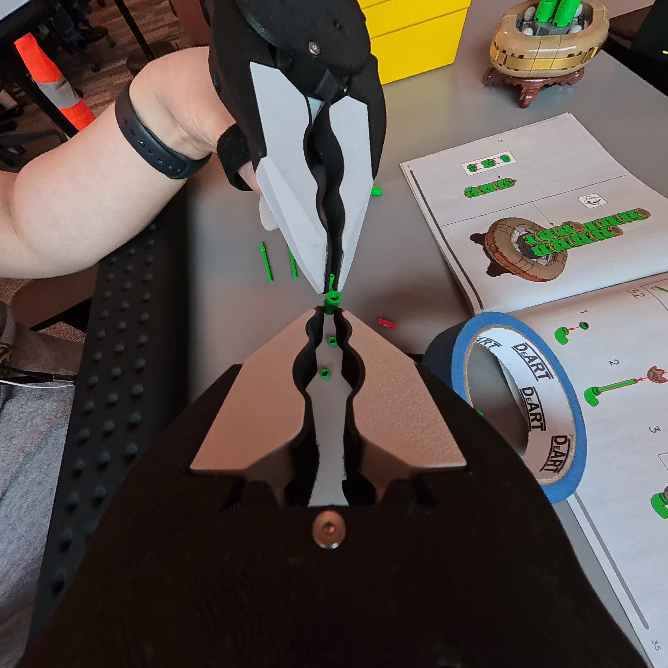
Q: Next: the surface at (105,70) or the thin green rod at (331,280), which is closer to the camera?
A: The thin green rod at (331,280)
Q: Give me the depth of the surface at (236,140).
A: 14.1 cm
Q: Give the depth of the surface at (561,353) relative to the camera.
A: 19.3 cm
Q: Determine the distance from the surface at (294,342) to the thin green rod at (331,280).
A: 5.2 cm
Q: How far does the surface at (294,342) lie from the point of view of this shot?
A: 10.6 cm
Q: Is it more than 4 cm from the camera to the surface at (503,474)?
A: Yes
